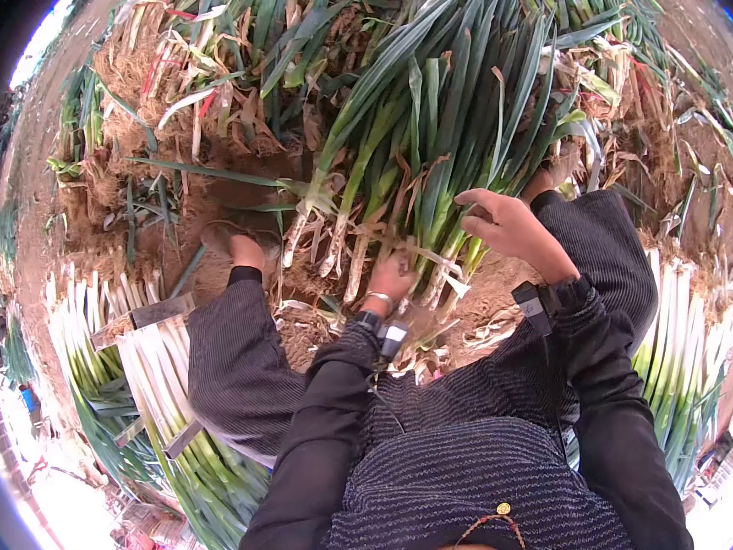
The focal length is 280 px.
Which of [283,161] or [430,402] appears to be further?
[283,161]

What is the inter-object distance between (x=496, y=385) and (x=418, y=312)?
0.292 m

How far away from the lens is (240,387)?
396 mm

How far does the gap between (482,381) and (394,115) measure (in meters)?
0.545

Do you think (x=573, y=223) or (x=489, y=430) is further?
(x=573, y=223)

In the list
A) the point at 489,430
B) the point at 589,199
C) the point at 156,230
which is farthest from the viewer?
the point at 156,230

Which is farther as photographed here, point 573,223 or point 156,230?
point 156,230

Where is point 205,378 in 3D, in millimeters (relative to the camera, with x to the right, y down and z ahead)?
(-272, 168, 392)

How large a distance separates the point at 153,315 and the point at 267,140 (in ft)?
1.647

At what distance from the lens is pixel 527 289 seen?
29.3cm

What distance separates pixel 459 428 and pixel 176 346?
60.6 centimetres

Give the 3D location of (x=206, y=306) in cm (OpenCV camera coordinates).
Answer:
(-33.7, 6.2, 52.3)

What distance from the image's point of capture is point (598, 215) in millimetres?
344

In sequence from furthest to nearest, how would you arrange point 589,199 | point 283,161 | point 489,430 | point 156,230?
point 156,230 → point 283,161 → point 589,199 → point 489,430

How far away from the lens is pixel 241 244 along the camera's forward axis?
61.1cm

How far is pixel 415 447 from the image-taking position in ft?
0.831

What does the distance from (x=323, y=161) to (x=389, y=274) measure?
293mm

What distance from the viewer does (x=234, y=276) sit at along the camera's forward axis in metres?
0.601

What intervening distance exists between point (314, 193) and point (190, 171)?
43.5 cm

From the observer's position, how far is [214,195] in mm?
738

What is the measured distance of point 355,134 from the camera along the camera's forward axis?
585mm

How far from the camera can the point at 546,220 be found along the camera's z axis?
1.461 feet

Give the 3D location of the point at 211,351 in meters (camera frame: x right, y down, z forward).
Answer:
(-0.278, 0.132, 0.432)
